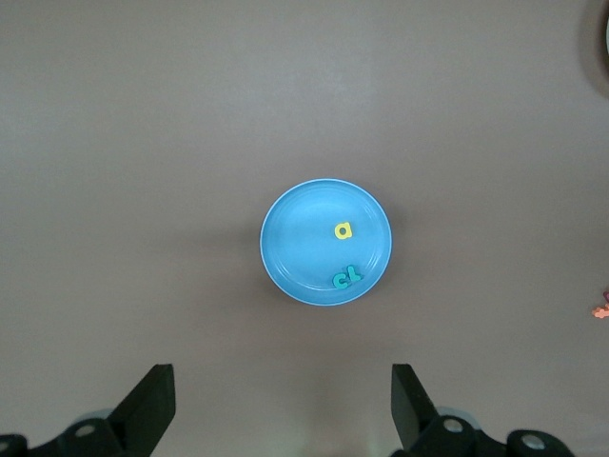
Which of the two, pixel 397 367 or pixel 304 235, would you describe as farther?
pixel 304 235

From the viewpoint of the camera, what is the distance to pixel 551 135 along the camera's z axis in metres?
0.544

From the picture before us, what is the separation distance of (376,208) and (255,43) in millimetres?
290

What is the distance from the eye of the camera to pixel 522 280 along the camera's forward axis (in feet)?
1.951

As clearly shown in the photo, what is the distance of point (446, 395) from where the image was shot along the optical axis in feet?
2.101

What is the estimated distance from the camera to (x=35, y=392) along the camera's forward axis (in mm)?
636

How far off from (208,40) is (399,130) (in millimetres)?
299

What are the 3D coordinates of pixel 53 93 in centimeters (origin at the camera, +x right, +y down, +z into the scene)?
(-36.6, -20.1, 52.8)

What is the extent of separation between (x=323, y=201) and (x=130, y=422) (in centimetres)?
46.4

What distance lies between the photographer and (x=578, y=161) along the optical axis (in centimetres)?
55.3

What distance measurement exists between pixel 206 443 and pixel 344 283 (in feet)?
1.294

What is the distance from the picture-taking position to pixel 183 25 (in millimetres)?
508

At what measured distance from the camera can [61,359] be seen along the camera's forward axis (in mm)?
622

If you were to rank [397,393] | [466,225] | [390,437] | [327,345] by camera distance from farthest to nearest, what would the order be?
[390,437] → [327,345] → [466,225] → [397,393]

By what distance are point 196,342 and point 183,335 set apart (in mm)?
25

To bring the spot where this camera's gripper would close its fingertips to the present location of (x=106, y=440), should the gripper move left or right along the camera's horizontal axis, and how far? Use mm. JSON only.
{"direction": "left", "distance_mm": 44}

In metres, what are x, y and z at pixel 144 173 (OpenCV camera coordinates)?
(-0.246, -0.089, 0.554)

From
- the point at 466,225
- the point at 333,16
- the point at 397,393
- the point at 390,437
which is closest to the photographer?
the point at 397,393

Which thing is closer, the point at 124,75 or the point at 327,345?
the point at 124,75

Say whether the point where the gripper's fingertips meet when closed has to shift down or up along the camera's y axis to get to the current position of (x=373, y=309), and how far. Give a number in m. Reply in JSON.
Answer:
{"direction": "down", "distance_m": 0.064}

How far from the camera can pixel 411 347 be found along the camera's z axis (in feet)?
2.033

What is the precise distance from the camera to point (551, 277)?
594 millimetres

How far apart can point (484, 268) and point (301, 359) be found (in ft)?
1.103

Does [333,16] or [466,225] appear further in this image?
[466,225]

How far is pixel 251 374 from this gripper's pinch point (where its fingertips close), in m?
0.507

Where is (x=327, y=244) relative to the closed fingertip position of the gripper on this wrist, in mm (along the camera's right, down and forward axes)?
(42, -44, 411)

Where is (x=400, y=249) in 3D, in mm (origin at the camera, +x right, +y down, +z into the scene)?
(146, 27, 583)
